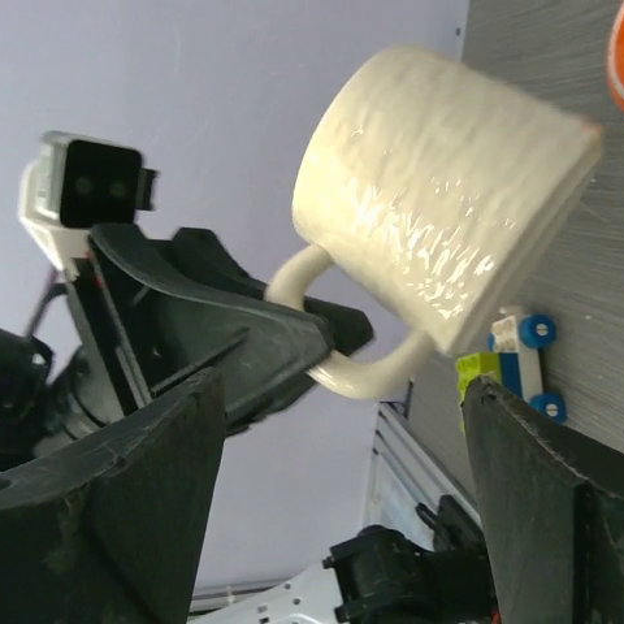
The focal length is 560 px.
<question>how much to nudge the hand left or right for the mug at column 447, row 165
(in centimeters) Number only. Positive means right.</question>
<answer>+3</answer>
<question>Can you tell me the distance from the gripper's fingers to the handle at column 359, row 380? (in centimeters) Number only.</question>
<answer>5</answer>
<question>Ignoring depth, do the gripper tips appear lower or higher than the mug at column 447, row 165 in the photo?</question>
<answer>lower</answer>
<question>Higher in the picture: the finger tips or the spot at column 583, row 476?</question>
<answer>the finger tips</answer>
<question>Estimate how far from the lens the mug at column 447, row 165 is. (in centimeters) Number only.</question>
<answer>17</answer>
